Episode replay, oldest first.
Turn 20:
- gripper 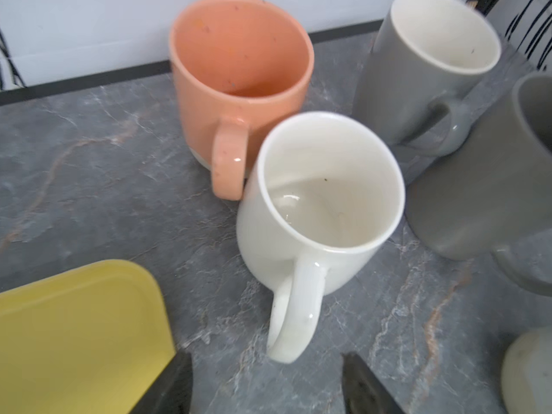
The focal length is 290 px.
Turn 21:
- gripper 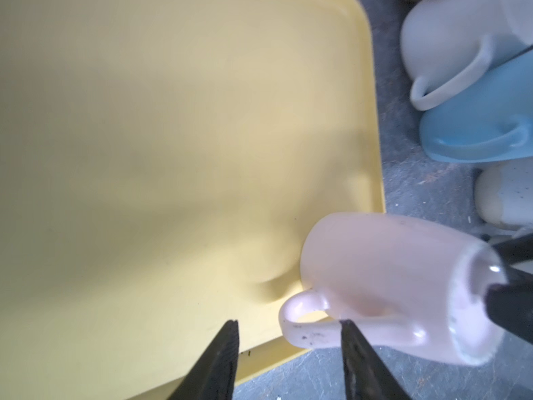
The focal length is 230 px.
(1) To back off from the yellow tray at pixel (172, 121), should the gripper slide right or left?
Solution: right
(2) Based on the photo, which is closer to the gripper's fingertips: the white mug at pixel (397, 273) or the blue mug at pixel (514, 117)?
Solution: white mug
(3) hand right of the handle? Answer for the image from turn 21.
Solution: Nope.
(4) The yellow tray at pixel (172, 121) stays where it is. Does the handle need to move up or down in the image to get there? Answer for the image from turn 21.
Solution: up
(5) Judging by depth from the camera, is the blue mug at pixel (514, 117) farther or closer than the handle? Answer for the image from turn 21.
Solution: farther
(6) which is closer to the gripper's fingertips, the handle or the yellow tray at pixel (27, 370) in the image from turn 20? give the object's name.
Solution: handle
